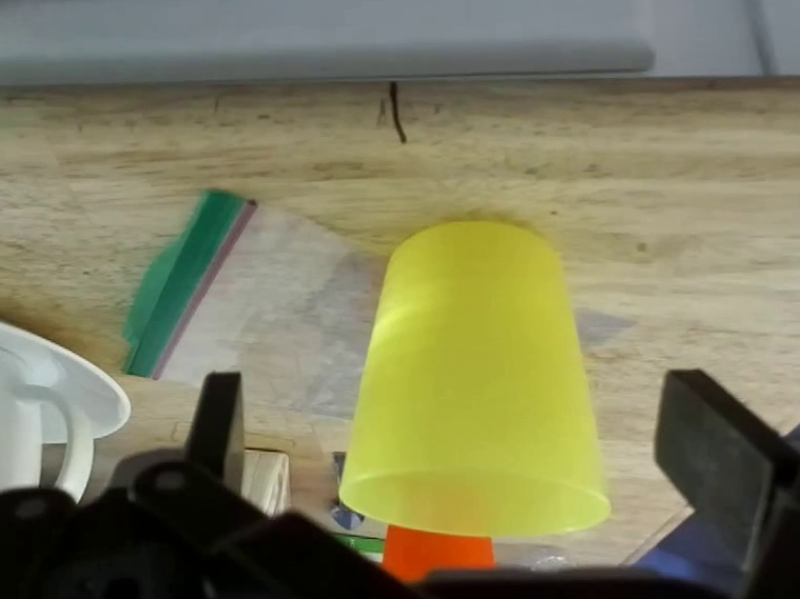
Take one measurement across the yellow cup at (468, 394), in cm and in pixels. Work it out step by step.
Real span ≈ 7.1 cm
Opposite edges: (353, 415), (586, 374)
Span in the image = √((586 - 353)² + (415 - 374)²) = 237 px
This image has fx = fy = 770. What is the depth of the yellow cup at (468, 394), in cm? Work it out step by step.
Depth = focal length · real span / span in the image = 770 · 7.1 / 237 = 23.1 cm
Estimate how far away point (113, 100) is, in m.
0.231
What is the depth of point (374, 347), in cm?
23.8
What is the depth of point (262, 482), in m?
0.461
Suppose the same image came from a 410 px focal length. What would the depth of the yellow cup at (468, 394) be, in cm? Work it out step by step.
Depth = focal length · real span / span in the image = 410 · 7.1 / 237 = 12.3 cm
